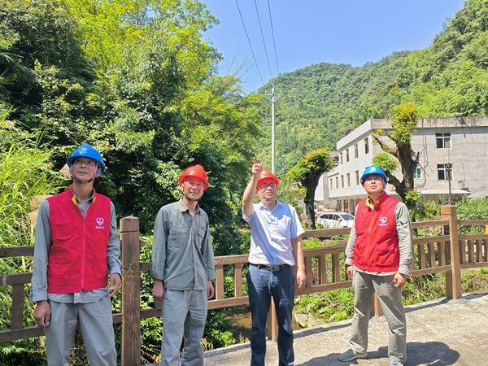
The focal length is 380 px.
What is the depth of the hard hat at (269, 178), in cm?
345.0
